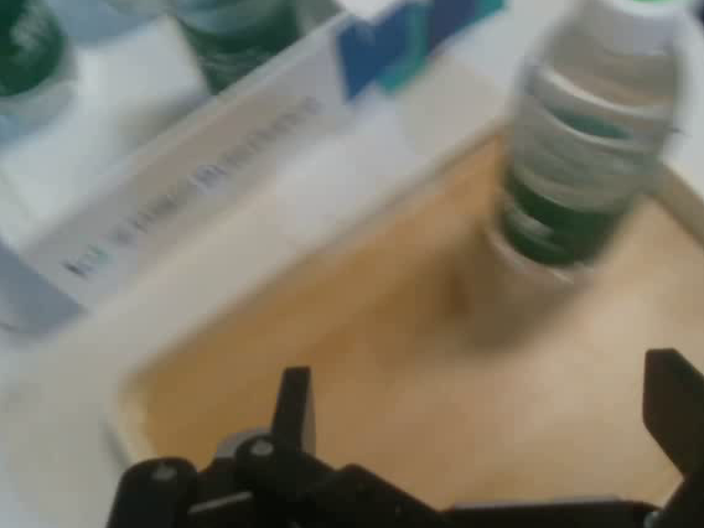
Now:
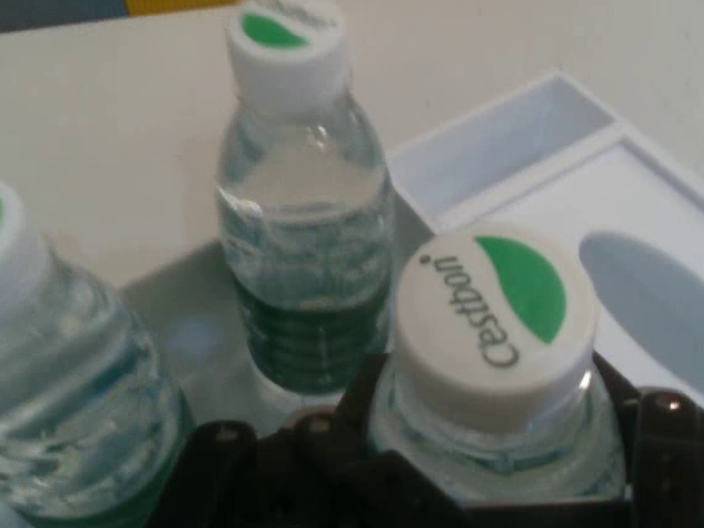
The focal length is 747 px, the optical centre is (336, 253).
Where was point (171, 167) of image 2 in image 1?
out of view
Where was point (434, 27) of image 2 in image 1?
out of view
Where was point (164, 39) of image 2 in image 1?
out of view
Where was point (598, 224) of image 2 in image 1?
out of view
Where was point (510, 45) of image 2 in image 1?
out of view
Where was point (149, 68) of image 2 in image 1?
out of view
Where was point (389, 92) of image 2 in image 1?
out of view
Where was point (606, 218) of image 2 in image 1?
out of view
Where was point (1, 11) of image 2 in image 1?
out of view
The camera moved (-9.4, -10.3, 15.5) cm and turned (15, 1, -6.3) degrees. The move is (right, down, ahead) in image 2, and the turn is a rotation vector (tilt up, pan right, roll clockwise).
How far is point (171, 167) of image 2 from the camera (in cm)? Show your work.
Same point in image 1: out of view, so can't triangulate
Estimated depth ≈ 45.1 cm
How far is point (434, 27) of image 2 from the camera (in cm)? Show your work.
Same point in image 1: out of view, so can't triangulate
Estimated depth ≈ 52.2 cm
